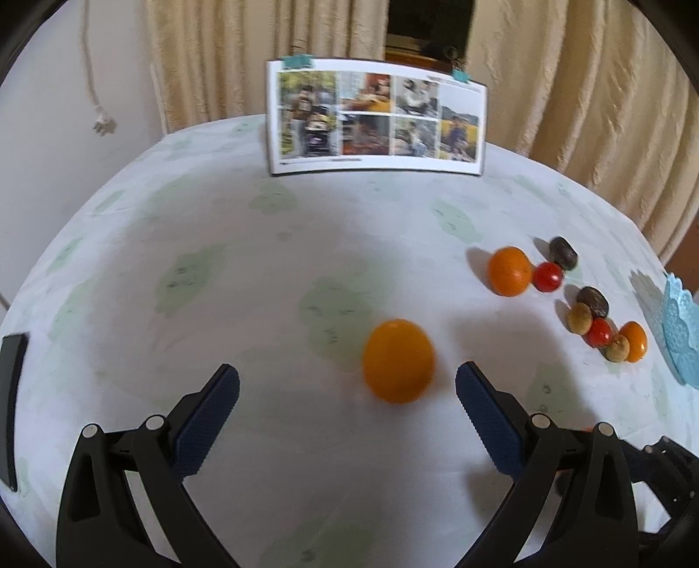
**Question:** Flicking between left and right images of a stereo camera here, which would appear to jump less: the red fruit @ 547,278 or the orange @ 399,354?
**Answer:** The red fruit

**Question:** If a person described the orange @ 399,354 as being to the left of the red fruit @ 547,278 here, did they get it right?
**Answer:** Yes

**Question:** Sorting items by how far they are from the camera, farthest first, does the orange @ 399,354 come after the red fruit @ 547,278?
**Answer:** Yes

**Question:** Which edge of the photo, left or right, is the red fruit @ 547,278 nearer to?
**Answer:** Right

